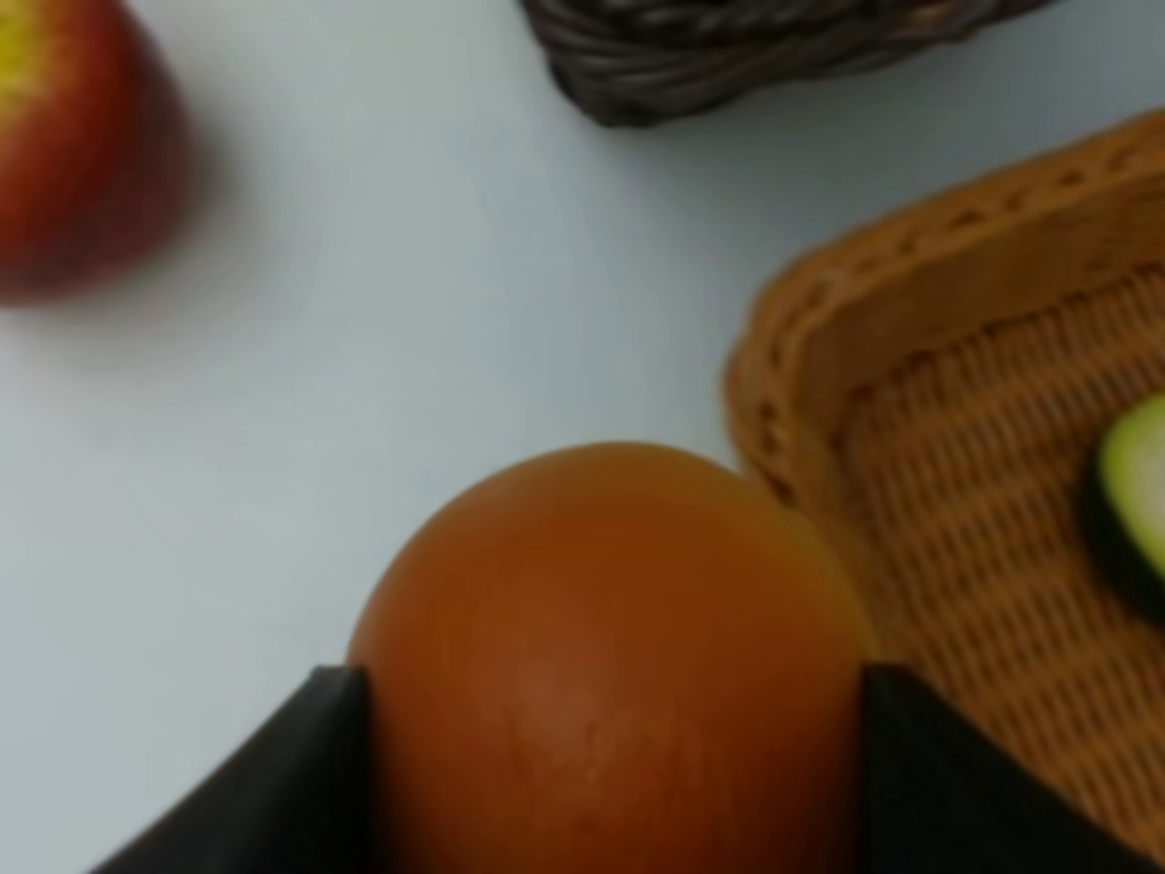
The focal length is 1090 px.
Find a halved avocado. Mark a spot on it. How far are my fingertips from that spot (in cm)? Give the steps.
Where the fingertips would meet: pixel (623, 726), depth: about 12.0 cm
Halved avocado: pixel (1122, 499), depth: about 24.2 cm
Forward = object depth - fingertip depth = 24.2 - 12.0 = 12.2 cm
Right of the fingertips: about 11.4 cm
Down from the fingertips: about -1.9 cm
Distance = sqrt(forward^2 + right^2 + down^2) = sqrt(12.2^2 + 11.4^2 + (-1.9)^2) = 16.8 cm
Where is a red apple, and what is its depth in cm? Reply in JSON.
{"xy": [95, 144], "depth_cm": 23.1}
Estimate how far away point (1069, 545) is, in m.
0.280
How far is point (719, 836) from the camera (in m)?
0.098
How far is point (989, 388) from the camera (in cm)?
28.3
